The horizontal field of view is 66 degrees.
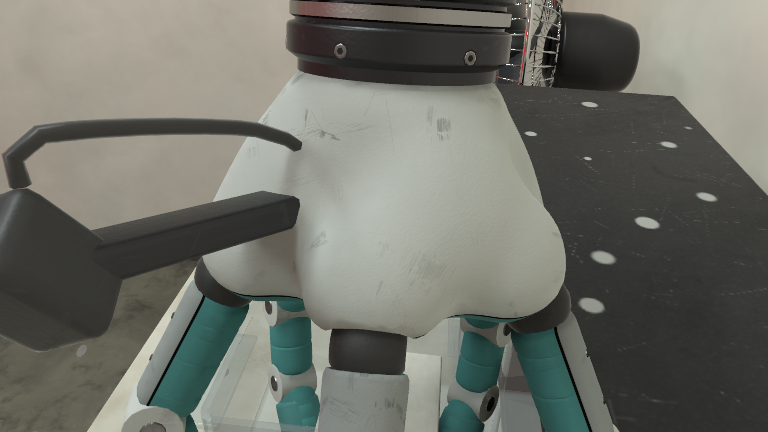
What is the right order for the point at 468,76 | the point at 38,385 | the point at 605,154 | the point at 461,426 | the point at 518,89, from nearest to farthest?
the point at 468,76
the point at 461,426
the point at 605,154
the point at 518,89
the point at 38,385

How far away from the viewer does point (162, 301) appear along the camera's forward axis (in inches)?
80.23

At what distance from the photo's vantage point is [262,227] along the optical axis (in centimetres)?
13.3

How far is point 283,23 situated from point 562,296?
5.768 feet

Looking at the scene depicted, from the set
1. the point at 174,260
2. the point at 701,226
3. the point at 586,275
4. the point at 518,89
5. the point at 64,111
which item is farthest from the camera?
the point at 64,111

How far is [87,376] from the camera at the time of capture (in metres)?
1.733

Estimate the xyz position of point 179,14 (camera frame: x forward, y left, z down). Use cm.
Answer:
(179.8, 61.7, -60.8)

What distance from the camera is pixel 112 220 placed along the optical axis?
221.2 cm

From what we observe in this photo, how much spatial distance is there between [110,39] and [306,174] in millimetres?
1988

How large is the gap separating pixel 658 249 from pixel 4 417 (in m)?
1.811

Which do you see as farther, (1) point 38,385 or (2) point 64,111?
(2) point 64,111

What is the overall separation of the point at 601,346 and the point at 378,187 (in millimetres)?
151

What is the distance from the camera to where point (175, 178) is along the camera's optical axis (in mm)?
2090

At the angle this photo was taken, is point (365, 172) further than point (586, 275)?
No

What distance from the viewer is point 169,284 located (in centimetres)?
212.0

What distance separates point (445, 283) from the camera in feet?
0.435

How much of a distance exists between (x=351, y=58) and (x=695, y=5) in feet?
2.578

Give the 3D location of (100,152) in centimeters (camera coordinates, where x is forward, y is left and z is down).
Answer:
(207.1, 98.4, -22.0)

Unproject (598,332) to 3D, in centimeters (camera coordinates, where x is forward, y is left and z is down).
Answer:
(24.8, -8.9, 4.9)

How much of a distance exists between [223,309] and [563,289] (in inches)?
3.68

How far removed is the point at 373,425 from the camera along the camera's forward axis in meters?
0.127

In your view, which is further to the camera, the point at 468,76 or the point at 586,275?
the point at 586,275

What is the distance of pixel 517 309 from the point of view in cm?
14.5
